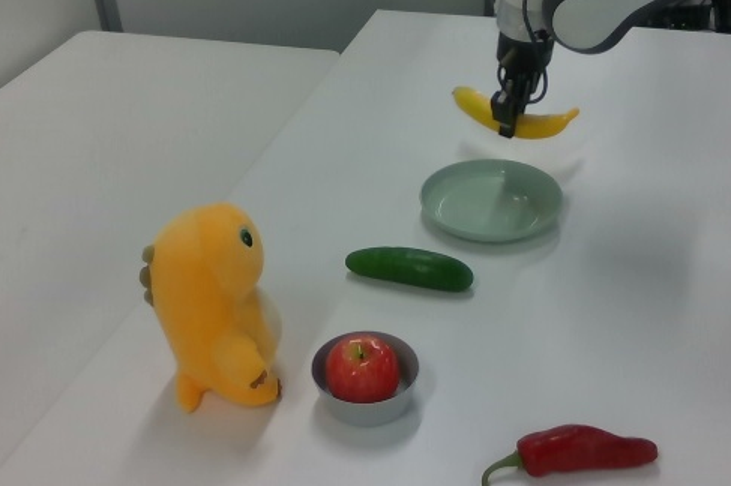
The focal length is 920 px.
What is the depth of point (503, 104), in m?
1.25
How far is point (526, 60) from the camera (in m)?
1.22
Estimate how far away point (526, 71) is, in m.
1.23
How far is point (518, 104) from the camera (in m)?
1.29
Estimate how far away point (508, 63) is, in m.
1.23
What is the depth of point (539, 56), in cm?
121.5
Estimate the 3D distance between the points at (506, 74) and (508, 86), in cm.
1.7
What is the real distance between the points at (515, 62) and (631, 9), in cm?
23.1
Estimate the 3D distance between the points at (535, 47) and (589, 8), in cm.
18.3
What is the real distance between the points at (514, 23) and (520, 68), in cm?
7.3
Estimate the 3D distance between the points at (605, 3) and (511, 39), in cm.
21.1
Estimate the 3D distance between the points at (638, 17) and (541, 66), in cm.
22.4
